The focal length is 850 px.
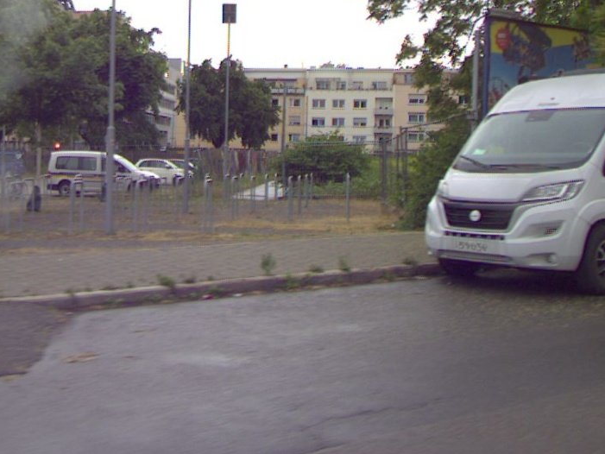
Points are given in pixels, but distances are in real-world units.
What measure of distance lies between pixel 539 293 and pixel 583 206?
103 cm

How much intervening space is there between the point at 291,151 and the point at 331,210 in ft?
49.4

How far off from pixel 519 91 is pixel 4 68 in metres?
13.3

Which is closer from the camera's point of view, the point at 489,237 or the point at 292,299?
the point at 292,299

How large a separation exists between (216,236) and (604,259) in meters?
5.39

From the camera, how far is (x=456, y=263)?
37.3 ft

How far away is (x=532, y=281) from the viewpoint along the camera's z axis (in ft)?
34.8

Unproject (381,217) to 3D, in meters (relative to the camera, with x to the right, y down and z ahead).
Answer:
(1.47, -0.20, 17.39)

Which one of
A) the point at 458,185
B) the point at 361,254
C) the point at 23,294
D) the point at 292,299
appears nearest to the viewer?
the point at 23,294

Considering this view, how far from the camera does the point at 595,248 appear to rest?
10119mm

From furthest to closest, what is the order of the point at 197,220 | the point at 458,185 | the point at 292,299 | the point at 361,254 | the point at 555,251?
the point at 197,220
the point at 361,254
the point at 458,185
the point at 555,251
the point at 292,299

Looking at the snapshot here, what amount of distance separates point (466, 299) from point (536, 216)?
1.14 meters

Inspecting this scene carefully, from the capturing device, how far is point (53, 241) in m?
12.8

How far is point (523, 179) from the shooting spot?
10022 millimetres

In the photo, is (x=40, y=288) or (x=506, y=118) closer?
(x=40, y=288)

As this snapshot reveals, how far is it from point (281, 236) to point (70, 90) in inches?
483

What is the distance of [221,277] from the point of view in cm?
949

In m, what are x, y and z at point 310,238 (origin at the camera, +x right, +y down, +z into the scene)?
(0.07, 0.15, 12.90)

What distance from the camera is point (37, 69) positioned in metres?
20.8

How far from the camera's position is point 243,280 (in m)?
9.54

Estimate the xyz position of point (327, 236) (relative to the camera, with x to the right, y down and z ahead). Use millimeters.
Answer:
(318, 117, 13082)

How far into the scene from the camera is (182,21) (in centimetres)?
2210

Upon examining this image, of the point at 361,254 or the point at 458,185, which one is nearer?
the point at 458,185
